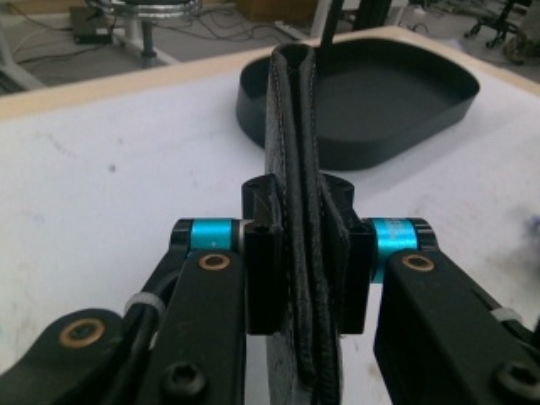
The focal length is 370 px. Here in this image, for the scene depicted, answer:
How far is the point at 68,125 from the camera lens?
0.277m

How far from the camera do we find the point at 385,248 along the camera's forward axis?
0.082 metres

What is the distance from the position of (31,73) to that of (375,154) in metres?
1.703

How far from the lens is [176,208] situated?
0.233 metres

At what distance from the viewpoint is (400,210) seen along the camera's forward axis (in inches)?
10.59

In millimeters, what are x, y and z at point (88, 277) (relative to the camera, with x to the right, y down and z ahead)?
(-94, 39, 187)

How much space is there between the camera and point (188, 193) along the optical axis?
24.5cm

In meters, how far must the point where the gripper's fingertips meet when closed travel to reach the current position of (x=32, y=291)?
0.145

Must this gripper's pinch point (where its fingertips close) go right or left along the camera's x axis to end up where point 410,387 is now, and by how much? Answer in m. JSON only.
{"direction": "right", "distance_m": 0.017}

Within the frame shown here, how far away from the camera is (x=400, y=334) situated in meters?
0.067

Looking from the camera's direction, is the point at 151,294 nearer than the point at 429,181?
Yes

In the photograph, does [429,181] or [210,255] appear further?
[429,181]

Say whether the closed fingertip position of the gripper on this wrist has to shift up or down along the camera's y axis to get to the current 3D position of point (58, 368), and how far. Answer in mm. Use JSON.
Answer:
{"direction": "down", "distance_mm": 17}

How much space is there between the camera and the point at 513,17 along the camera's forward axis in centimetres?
326.6

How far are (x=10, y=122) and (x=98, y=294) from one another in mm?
177

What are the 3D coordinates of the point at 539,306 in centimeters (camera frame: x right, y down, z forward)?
(16.2, 6.3, 22.3)

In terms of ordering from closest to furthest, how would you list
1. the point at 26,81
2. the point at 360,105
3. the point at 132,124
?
1. the point at 132,124
2. the point at 360,105
3. the point at 26,81

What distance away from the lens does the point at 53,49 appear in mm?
1685

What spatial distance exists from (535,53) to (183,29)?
2.843 meters

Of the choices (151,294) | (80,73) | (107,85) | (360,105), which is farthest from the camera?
(80,73)

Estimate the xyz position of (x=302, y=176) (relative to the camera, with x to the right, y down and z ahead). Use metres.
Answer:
(0.008, -0.007, 0.094)

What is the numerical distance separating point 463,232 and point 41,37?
2123mm

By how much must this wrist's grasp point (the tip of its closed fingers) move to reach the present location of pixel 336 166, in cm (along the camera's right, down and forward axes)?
(4.4, -3.5, 17.3)

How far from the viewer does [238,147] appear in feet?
0.959

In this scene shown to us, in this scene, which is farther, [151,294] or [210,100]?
[210,100]

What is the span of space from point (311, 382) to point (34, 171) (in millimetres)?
240

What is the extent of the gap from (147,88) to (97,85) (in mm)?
48
